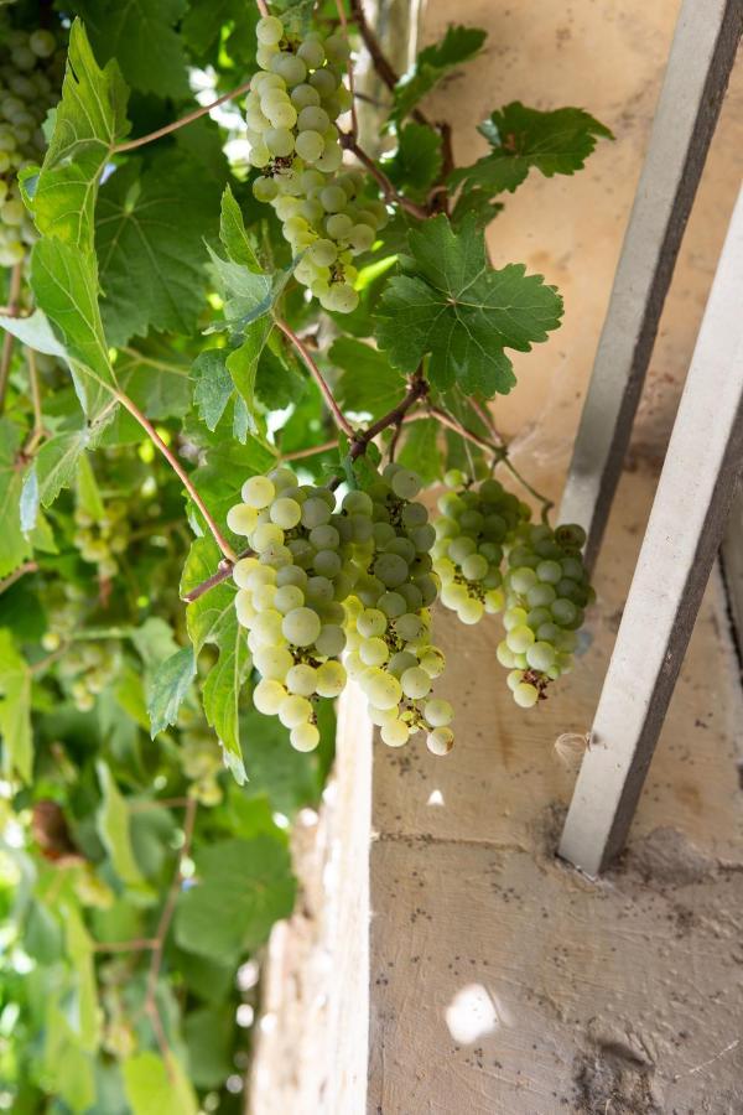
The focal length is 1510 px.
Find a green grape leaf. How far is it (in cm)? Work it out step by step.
Location: (223, 637)
Edges: (201, 538), (240, 783)
Apparent size = sqrt((240 - 201)^2 + (783 - 538)^2) = 248 px
Physical size ≈ 13.1 cm
Depth = focal length * physical size / apparent size = 1510 * 13.1 / 248 = 79.8 cm
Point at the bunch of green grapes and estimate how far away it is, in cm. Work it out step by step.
Location: (310, 160)
Edges: (278, 19), (342, 311)
Apparent size = sqrt((342 - 278)^2 + (311 - 19)^2) = 299 px
Physical size ≈ 15.9 cm
Depth = focal length * physical size / apparent size = 1510 * 15.9 / 299 = 80.3 cm
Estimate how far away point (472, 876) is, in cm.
90.9
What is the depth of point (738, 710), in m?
1.001
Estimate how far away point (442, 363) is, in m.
0.820
